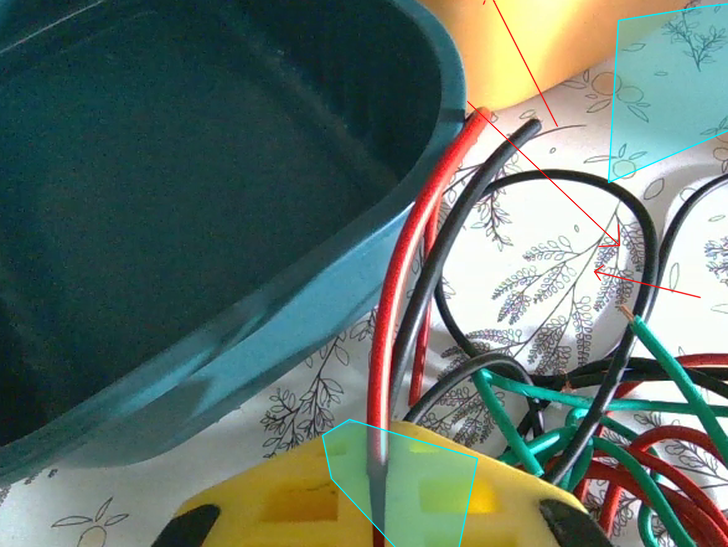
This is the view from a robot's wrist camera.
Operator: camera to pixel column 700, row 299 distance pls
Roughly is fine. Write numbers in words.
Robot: fifteen centimetres
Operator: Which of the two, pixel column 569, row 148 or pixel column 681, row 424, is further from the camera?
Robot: pixel column 569, row 148
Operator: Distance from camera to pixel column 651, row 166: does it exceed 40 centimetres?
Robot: no
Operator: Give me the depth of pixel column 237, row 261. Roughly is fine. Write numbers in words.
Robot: seventeen centimetres
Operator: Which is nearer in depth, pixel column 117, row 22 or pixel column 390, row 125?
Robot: pixel column 390, row 125
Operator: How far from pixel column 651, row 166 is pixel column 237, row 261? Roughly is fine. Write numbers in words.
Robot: fifteen centimetres
